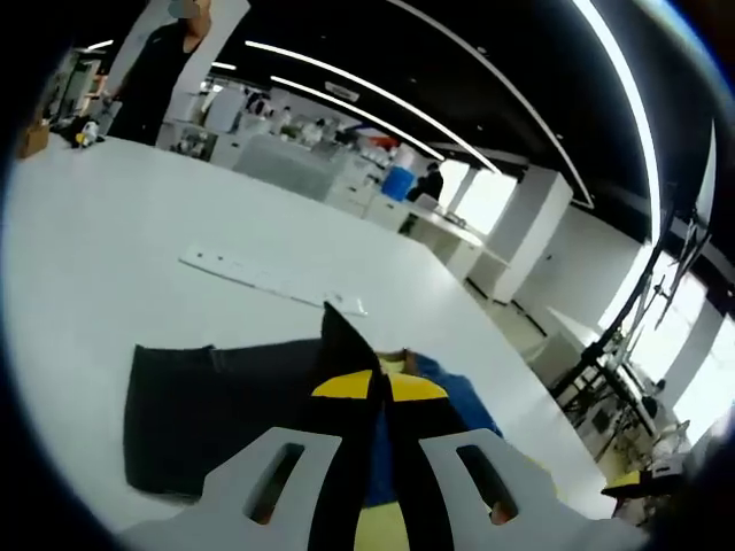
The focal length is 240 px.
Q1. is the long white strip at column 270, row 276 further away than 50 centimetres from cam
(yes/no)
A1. no

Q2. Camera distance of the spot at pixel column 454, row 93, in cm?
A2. roughly 311.2 centimetres

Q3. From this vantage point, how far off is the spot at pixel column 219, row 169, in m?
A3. roughly 0.681 metres

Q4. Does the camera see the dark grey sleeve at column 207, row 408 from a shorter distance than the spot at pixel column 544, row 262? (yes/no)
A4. yes

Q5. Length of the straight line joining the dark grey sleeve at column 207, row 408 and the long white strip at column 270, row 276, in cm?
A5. roughly 23.5 centimetres

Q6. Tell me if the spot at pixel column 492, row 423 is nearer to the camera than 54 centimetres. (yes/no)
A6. yes

